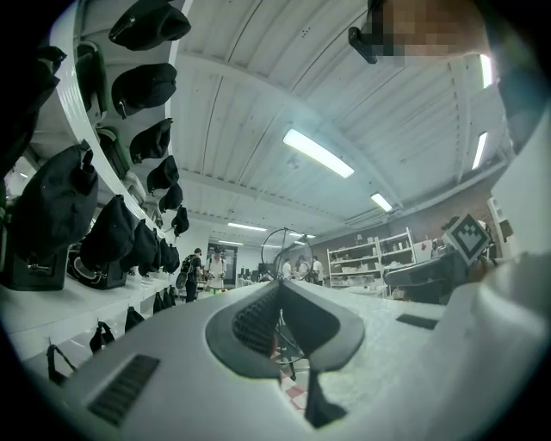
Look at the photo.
I'd like to know which is nearer the camera: the spot at pixel (310,150) or the spot at pixel (244,194). Tell me briefly.
The spot at pixel (310,150) is nearer the lens.

Do you think the spot at pixel (211,294) or the spot at pixel (270,196) is closer to the camera? Tell me briefly.
It's the spot at pixel (211,294).

Could you estimate how far the spot at pixel (258,117) is from the camera? A rough figure will do. Tell me briefly.
Approximately 1.3 meters.

I want to know how far the spot at pixel (270,196) is from the spot at pixel (230,245). A rough figure will do. Tell me briefly.
3.0 meters

At what distance from the camera does the spot at pixel (230,245) appear? A rough figure will do. Tell me briefly.
Estimated at 4.8 meters.

If you stretched a string from the spot at pixel (310,150) straight to the spot at pixel (244,194), how long would it be? A rough figure will do. Tell me briefly.
Looks like 1.6 meters.

what depth is the spot at pixel (341,188) at
A rough figure will do. Tell me briefly.
Estimated at 2.7 meters.

